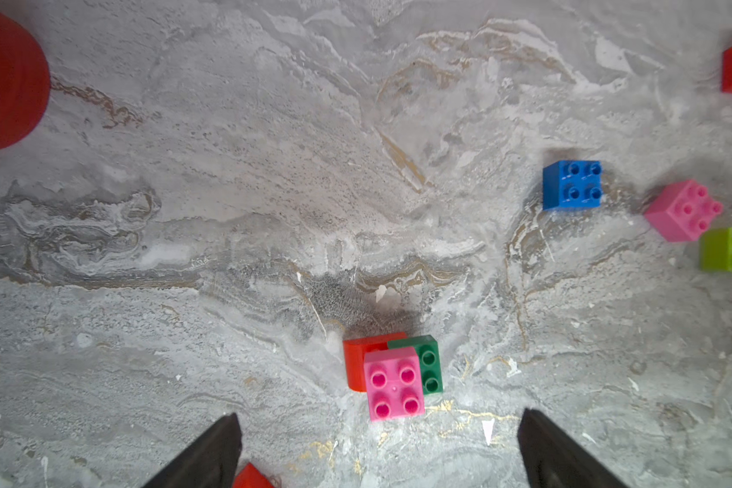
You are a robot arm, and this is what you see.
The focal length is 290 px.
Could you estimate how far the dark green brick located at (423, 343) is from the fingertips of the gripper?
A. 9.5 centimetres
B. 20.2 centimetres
A.

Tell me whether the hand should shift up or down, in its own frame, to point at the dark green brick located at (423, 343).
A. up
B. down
B.

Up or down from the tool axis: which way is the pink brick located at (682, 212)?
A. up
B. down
A.

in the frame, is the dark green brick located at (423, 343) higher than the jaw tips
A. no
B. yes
B.

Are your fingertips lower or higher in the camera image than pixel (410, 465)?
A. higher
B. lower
A.

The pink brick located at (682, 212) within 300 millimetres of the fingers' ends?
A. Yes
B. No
A.

